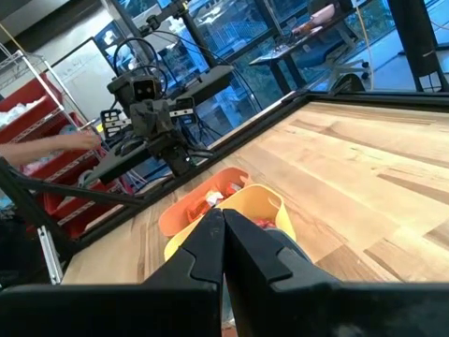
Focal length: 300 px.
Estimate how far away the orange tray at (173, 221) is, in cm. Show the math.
Actual size ~ 16.6 cm
Edge pixels: (160, 229), (242, 170)
Size in the image = sqrt((242 - 160)**2 + (229 - 170)**2) = 101 px
Depth = focal length * actual size / size in the image = 300 * 16.6 / 101 = 49.3 cm
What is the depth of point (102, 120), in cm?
56.8
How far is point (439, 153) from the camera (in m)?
0.356
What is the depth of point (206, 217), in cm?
9.7
